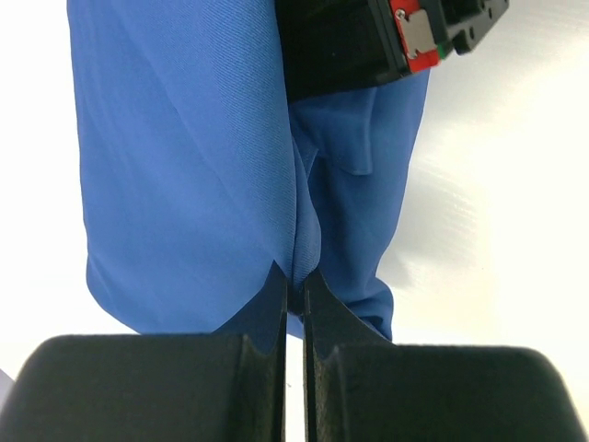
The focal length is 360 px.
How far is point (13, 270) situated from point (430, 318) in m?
0.48

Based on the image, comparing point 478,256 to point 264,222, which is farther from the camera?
point 478,256

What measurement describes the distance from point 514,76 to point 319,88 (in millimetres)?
116

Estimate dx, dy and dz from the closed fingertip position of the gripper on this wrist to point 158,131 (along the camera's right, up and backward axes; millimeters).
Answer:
(-68, 65, -25)

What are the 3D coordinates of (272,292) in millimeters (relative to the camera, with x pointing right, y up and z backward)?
(-9, -21, -111)

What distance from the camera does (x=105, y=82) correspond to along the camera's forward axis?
19.2 cm

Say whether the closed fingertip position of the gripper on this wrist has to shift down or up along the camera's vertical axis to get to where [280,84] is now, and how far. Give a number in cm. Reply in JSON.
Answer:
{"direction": "up", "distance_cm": 6.6}

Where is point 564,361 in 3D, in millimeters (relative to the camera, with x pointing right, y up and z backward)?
(150, -78, -201)

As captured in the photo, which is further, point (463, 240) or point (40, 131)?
point (40, 131)

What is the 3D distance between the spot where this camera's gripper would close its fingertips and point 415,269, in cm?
10.5

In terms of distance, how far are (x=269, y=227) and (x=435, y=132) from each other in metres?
0.13

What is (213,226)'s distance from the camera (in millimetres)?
172

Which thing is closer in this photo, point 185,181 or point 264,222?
point 264,222

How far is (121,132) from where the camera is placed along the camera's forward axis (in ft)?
0.64

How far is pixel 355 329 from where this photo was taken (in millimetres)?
85

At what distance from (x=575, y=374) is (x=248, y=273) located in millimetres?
193

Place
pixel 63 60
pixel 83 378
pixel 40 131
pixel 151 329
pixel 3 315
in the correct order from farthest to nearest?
pixel 3 315
pixel 40 131
pixel 63 60
pixel 151 329
pixel 83 378

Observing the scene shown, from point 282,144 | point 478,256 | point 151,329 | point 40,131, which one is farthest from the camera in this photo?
point 40,131

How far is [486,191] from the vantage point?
7.79 inches

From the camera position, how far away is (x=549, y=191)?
18.6 cm

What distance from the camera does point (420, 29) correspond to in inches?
3.39

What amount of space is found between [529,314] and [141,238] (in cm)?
22.9

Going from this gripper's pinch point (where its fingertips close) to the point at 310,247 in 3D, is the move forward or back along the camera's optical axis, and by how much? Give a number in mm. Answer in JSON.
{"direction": "back", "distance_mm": 22}

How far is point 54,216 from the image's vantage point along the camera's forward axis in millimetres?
371

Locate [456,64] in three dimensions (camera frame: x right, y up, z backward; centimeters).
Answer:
(8.3, 8.4, -18.9)

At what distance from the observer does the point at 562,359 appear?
201 millimetres

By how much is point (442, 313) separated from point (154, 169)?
0.618 ft
